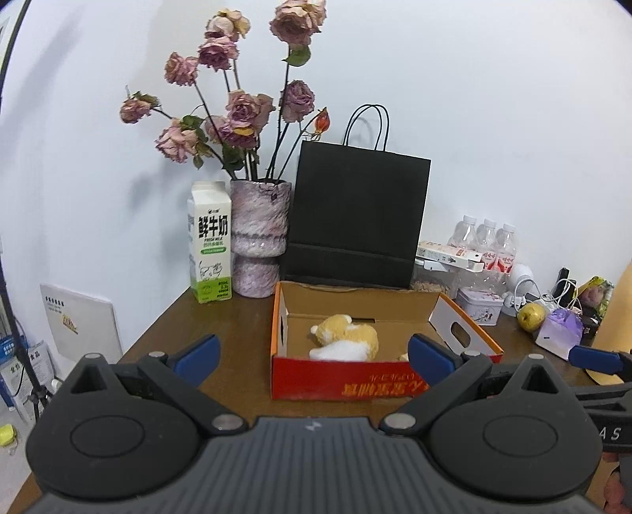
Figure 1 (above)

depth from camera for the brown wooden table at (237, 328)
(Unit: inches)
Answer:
19.4
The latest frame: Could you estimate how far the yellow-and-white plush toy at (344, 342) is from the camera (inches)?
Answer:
15.6
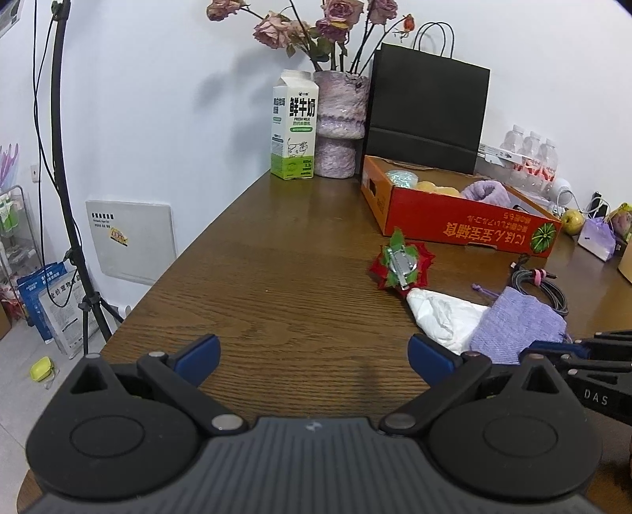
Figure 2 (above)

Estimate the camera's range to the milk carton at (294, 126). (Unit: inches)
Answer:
21.6
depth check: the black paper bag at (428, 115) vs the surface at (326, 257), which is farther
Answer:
black paper bag at (428, 115)
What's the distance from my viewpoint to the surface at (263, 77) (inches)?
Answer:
25.2
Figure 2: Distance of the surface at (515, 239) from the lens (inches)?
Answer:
15.3
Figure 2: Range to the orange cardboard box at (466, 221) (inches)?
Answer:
14.7
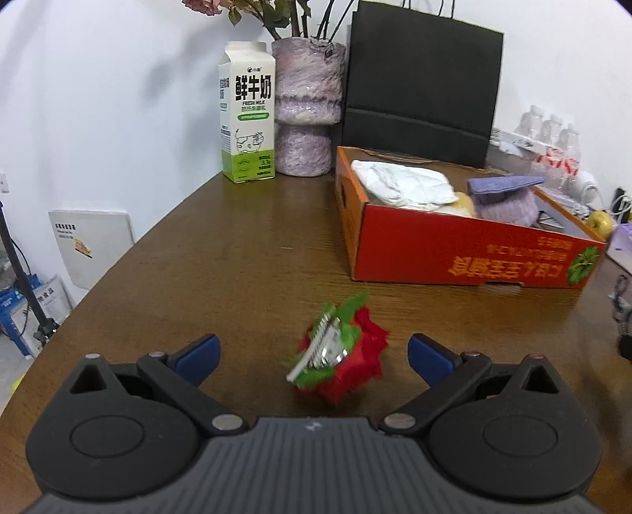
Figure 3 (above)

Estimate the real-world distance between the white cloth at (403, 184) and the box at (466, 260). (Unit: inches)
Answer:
4.1
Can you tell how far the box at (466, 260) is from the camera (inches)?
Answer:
9.4
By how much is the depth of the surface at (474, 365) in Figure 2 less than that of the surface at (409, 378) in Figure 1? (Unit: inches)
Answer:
10.2
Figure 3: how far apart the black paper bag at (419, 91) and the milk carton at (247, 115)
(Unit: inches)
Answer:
10.9
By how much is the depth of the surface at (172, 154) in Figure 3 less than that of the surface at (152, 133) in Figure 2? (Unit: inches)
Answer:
5.1
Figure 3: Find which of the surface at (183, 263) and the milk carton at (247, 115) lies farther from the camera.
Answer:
milk carton at (247, 115)
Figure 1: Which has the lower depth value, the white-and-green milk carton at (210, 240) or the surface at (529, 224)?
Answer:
white-and-green milk carton at (210, 240)
